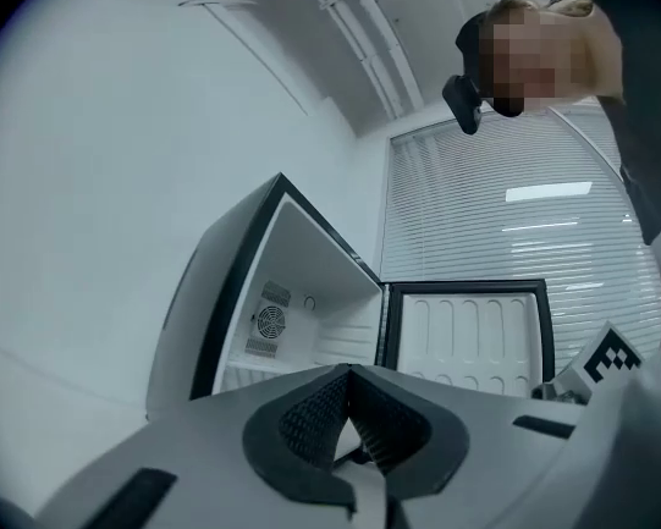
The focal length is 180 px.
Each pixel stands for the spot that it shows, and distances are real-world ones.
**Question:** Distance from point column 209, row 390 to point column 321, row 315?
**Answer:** roughly 44.3 cm

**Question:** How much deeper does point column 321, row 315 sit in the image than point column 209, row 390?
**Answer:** By about 43.1 cm.

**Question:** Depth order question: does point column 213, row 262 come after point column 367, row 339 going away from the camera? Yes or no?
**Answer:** No.

